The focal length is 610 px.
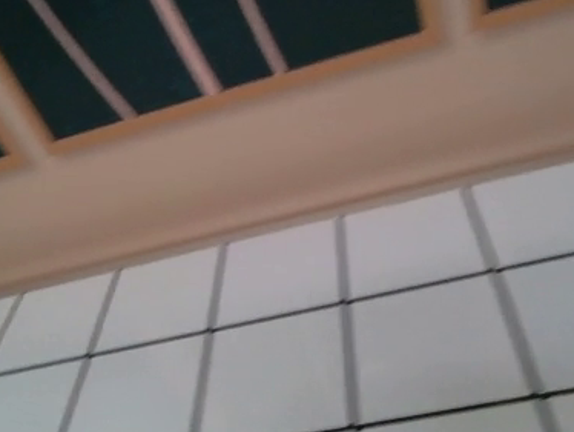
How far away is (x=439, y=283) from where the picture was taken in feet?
1.322

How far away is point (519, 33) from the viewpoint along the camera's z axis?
0.448 m

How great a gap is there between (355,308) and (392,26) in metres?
0.205

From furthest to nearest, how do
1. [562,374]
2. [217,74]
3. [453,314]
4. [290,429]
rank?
[217,74] → [453,314] → [290,429] → [562,374]

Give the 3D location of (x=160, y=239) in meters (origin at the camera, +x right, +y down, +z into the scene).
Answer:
(-0.115, 0.022, 0.549)

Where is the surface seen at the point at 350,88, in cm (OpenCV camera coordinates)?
(4.9, -9.7, 47.6)

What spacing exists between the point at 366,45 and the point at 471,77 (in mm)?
85

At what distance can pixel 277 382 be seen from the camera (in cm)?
37.6

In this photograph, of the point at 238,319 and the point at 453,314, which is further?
the point at 238,319

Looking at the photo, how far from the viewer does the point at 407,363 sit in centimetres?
35.6

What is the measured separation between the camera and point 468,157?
0.500 meters

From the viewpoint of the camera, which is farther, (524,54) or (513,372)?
(524,54)

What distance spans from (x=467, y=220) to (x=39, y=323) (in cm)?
35.9

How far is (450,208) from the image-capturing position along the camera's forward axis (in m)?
0.459

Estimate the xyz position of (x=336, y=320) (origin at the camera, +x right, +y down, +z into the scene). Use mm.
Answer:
(33, 70, 402)

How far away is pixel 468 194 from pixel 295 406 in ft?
0.707

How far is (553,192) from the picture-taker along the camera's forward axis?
436mm

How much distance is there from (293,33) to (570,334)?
0.277m

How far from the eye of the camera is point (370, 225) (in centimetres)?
47.2

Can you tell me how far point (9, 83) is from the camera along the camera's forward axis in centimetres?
48.0

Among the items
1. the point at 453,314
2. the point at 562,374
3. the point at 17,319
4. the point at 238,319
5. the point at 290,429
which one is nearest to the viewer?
the point at 562,374

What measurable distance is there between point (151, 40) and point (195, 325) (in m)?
0.213

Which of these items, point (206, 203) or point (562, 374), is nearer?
point (562, 374)
